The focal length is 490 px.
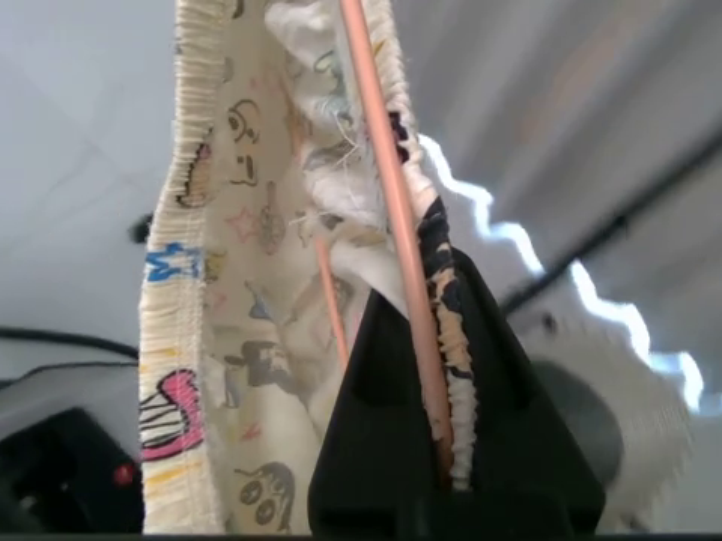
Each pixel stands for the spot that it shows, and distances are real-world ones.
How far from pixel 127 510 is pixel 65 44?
1181 mm

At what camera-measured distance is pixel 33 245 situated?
3.482 ft

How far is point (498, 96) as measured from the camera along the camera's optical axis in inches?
46.12

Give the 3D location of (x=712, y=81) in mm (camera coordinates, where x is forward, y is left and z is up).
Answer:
(822, -620, 333)

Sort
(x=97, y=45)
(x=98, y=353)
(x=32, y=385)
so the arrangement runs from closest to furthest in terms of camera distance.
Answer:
1. (x=32, y=385)
2. (x=98, y=353)
3. (x=97, y=45)

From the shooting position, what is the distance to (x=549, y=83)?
3.484 feet

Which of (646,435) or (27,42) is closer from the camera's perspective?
(646,435)

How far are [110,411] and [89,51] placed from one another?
1.008m

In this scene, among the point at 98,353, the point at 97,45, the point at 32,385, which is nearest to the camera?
the point at 32,385

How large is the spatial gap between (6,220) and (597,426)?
1298 millimetres

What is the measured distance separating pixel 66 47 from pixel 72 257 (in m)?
0.606

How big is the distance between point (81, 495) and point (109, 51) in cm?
112.0

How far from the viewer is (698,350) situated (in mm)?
1174

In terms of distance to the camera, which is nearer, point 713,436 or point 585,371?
point 585,371

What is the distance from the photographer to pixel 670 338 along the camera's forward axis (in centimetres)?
121.5

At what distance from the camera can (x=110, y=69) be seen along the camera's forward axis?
128.8 cm

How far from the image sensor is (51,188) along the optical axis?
1123 millimetres

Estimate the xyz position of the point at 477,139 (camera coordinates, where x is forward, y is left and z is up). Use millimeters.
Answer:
(1309, -317, 357)

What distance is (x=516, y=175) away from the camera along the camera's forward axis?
1.286 m

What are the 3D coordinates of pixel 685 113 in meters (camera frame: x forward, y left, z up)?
(0.889, -0.616, 0.299)

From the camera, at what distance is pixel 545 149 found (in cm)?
117.2

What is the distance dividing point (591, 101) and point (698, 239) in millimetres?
383

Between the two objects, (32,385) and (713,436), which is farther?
(713,436)
